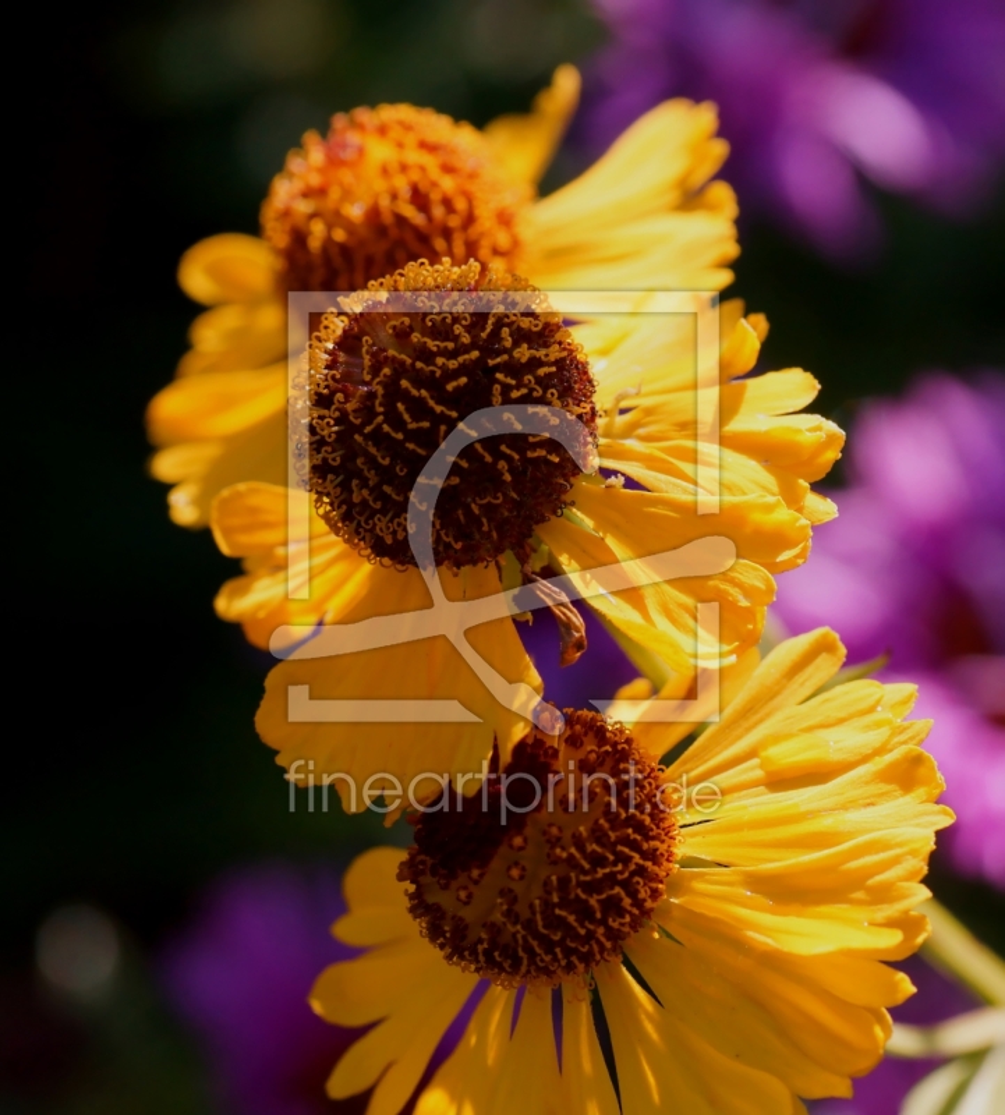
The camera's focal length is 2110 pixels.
From where the picture was taken, the yellow flower located at (509, 513) is about 13.5 centimetres away.
From the lens, the orange-brown disc floret located at (428, 400) is about 13.5 centimetres away.
The range from the camera to the yellow petal located at (400, 683) is 13.6 centimetres.
The distance from the camera to point (587, 425) is 13.8 centimetres.
From the viewpoint, point (375, 133) is farther than point (427, 392) by approximately 3.4 centimetres.
The distance between the lens and point (936, 664) is 19.7 centimetres.
The segment joining the yellow flower located at (509, 513) and the yellow petal located at (400, 683) has a length of 1.3 centimetres.
